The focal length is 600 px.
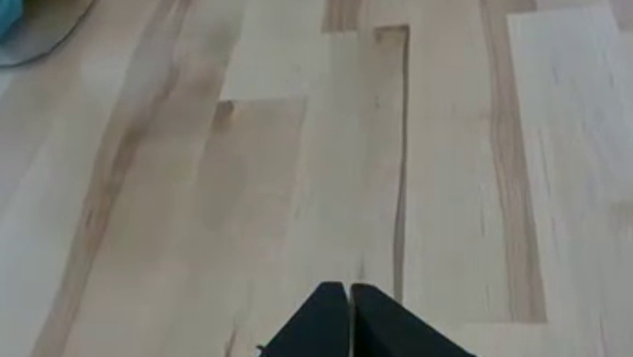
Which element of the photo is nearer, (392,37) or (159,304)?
(159,304)

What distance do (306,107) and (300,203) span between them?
2.09 inches

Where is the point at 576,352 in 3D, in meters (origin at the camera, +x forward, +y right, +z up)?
(0.174, 0.076, -0.051)

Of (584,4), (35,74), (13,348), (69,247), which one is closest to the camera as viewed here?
(13,348)

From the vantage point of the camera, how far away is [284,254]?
0.708ft

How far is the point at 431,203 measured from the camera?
0.716 ft

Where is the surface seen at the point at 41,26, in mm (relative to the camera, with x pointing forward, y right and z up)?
(355, -166, 92)

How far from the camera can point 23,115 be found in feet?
0.99

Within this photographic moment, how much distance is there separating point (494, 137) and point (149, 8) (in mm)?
216

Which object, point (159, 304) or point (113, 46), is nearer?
point (159, 304)

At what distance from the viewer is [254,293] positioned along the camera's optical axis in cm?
20.8

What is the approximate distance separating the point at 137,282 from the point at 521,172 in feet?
0.48

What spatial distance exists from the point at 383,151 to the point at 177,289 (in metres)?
0.10

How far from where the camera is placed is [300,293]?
204 millimetres

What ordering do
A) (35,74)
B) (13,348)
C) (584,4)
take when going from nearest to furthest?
(13,348) → (584,4) → (35,74)

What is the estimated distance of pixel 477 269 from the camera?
7.78 inches

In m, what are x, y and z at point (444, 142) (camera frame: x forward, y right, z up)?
(0.236, 0.050, 0.014)

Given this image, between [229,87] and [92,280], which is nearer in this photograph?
[92,280]

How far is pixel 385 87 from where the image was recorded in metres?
0.26

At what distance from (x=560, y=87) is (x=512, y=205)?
2.46 inches

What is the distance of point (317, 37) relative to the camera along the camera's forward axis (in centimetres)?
29.6

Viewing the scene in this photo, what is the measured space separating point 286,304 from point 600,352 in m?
0.10

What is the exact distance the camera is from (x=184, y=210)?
239mm
